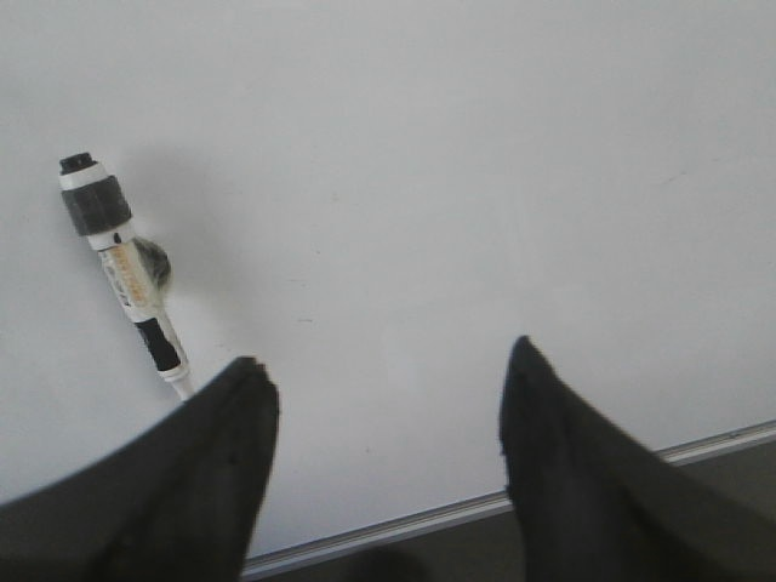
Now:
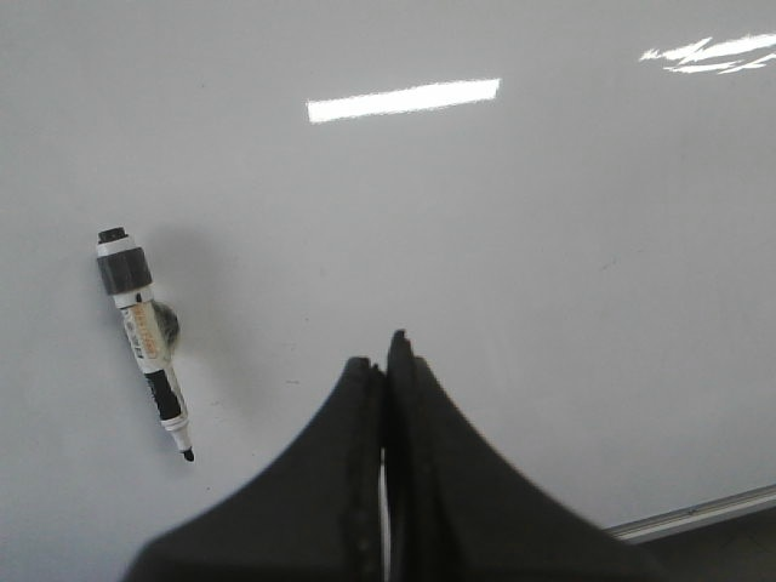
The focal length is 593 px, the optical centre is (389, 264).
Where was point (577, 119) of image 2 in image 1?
out of view
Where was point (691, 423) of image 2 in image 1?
[743, 349]
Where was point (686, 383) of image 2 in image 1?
[743, 308]
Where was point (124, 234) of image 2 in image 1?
[91, 161]
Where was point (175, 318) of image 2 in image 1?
[164, 256]
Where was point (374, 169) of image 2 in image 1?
[392, 68]
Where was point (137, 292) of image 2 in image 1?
[115, 232]
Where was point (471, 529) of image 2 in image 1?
on the gripper
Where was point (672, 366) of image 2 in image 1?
[730, 290]
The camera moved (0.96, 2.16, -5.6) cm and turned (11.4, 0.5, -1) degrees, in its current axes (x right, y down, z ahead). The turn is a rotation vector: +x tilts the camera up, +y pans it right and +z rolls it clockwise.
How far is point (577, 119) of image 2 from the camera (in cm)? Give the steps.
In image 1: out of view, so can't triangulate
Estimated depth ~ 37.8 cm
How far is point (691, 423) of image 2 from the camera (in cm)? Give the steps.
In image 1: (743, 349)
Lens distortion: small
Without the rotation = (743, 349) rotated by (-11.4, -0.5, 1) degrees = (751, 480)
Shift in x = 751 - 691 = 60 px
Pixels from centre = 751 - 389 = 362 px
Depth = (focal length * move right - pixels from centre * move ahead) / shift = (593 * 0.96 - 362 * (-5.6)) / 60 = (569.28 - (-2027.2)) / 60 = 2596.48 / 60 = 43.3 cm
